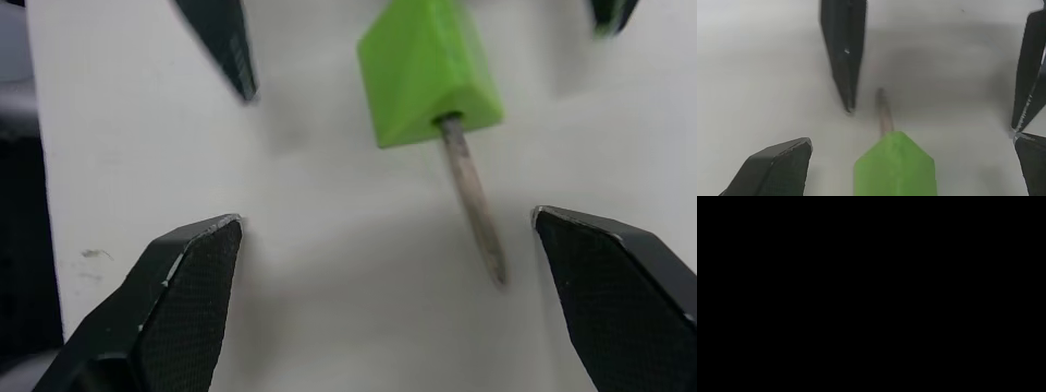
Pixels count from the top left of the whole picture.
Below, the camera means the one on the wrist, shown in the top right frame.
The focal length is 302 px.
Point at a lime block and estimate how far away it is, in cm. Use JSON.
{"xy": [895, 184], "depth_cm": 9.0}
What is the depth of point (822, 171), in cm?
11.8
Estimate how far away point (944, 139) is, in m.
0.126
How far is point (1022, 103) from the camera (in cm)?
11.7
